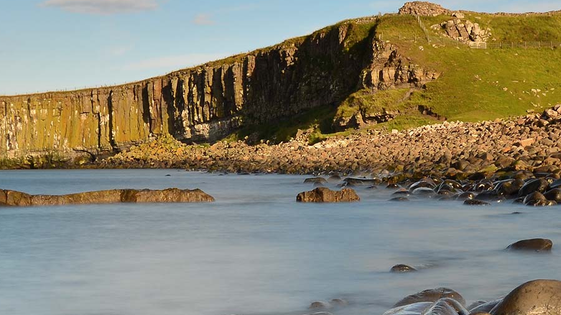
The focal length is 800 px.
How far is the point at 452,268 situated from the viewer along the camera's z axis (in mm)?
12359

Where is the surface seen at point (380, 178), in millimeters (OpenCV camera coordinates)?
(4351, 891, 34337)

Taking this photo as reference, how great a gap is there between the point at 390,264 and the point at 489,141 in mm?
24727

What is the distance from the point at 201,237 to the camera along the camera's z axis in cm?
1975

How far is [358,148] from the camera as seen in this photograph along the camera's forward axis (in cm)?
5450

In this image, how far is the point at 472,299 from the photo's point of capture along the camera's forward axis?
32.5ft

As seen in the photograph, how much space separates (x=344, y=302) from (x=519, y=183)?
14.5 m

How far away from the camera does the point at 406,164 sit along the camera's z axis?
37.9m

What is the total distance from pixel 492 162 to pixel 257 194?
10.2 m

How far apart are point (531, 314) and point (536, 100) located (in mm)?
66543

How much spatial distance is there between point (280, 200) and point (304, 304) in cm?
1947

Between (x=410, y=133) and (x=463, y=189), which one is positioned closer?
(x=463, y=189)

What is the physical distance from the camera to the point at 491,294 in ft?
33.4

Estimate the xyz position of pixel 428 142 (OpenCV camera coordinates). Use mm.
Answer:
(8472, -846, 44863)

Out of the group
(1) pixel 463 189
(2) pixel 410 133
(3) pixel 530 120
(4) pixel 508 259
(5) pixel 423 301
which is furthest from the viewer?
(2) pixel 410 133

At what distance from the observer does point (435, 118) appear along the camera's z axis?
67.3 metres

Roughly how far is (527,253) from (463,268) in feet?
5.68

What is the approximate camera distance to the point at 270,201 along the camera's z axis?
97.6 ft

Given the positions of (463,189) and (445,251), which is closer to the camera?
(445,251)

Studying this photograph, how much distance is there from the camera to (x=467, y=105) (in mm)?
69062

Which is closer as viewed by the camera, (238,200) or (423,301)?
(423,301)

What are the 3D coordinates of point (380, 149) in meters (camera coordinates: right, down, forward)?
(6.19, -0.50, 48.83)

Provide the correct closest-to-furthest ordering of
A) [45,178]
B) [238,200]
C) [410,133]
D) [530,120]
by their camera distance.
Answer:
1. [238,200]
2. [530,120]
3. [410,133]
4. [45,178]
